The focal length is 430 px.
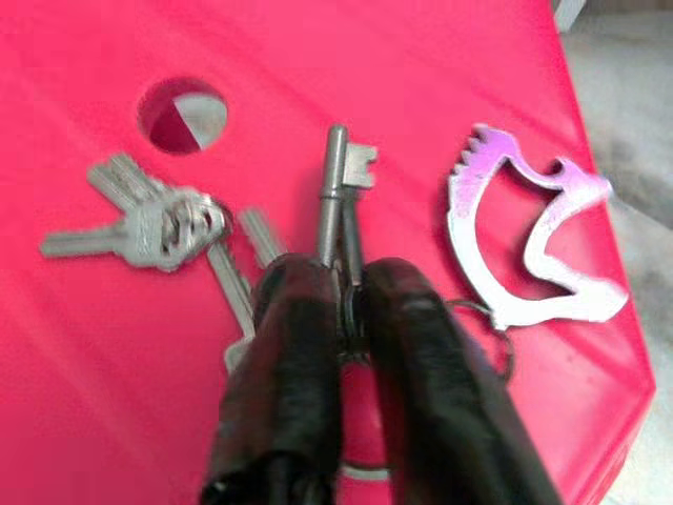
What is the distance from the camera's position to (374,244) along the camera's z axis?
118 millimetres

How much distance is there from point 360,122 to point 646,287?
0.540m

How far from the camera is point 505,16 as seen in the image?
5.66 inches

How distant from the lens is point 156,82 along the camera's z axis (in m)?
0.142

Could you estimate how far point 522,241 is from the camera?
12.0cm

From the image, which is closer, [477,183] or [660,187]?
[477,183]

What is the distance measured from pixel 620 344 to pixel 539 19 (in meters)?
0.108

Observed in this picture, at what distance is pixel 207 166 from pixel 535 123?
10.3cm

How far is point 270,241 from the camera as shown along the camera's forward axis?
114 millimetres

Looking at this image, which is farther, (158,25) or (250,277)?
(158,25)

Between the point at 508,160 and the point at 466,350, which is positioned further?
the point at 508,160

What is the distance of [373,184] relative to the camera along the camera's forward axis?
12.3cm

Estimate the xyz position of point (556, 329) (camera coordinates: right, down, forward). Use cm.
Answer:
(5.9, 2.1, 11.1)

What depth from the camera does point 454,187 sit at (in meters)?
0.121

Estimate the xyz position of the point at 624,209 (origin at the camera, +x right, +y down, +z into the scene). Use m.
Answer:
(0.377, -0.053, 0.543)

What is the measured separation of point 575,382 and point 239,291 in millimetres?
90

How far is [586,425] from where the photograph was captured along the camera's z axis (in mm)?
104

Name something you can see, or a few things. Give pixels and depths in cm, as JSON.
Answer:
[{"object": "keys", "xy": [168, 226], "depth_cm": 11.6}, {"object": "long key", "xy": [337, 201], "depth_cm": 11.7}, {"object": "purple-tinted metal charm", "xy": [526, 247], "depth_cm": 11.7}]
